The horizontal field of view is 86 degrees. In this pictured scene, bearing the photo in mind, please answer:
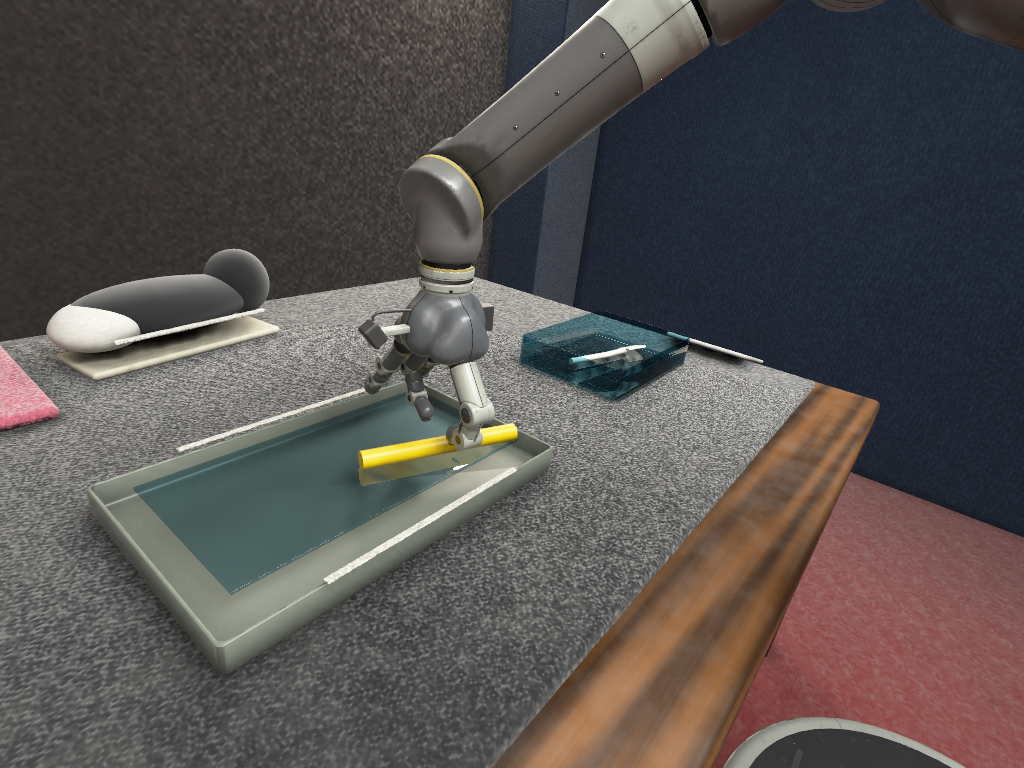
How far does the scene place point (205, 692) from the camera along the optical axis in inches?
16.29

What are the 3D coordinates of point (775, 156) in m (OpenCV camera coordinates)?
(1.038, -0.896, 2.178)

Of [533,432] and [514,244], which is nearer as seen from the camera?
[533,432]

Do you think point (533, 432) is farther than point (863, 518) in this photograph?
No

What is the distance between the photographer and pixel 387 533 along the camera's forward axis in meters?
0.587

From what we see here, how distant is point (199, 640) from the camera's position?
43.5 cm

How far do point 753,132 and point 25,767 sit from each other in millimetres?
2571

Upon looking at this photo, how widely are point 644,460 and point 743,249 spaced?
1.868 meters

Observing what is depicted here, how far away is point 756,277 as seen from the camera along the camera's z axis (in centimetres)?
233.8

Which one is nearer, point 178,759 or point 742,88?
point 178,759

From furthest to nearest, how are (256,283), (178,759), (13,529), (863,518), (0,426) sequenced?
(863,518), (256,283), (0,426), (13,529), (178,759)

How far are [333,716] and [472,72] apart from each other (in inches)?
94.04

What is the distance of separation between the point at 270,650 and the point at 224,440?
0.358 m

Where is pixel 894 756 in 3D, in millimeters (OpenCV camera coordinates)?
(630, 614, 911)

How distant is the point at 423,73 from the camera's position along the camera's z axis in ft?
6.804

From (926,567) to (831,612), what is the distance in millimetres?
495

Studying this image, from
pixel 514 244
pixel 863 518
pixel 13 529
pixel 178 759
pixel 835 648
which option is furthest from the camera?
pixel 514 244

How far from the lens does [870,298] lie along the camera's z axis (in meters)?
2.102

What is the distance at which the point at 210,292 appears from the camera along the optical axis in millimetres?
953

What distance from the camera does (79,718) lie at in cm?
38.7

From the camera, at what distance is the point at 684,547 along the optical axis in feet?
2.163

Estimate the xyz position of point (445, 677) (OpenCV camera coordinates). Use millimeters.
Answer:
(-54, 237, 446)

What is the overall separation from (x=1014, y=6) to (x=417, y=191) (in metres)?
0.470
